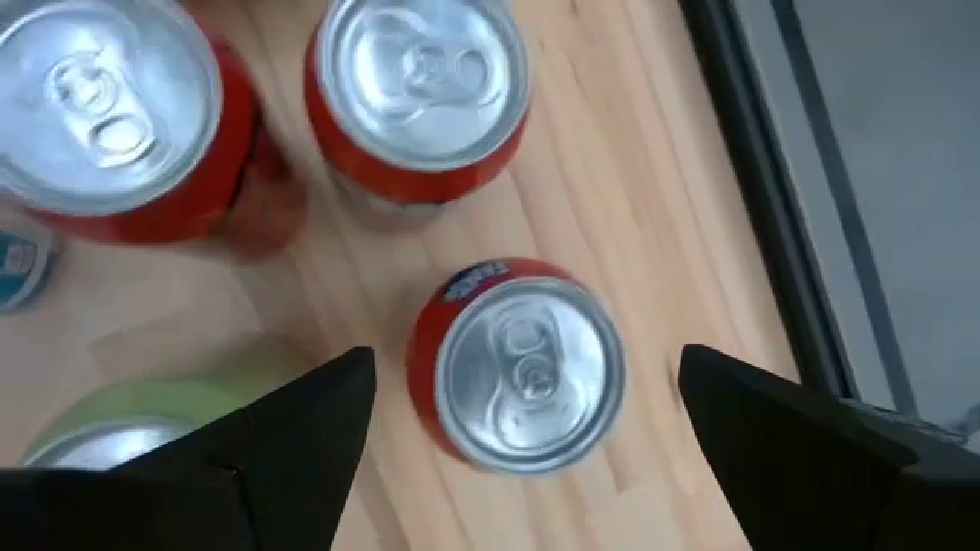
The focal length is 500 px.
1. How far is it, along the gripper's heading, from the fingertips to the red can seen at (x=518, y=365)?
0.016 m from the fingertips.
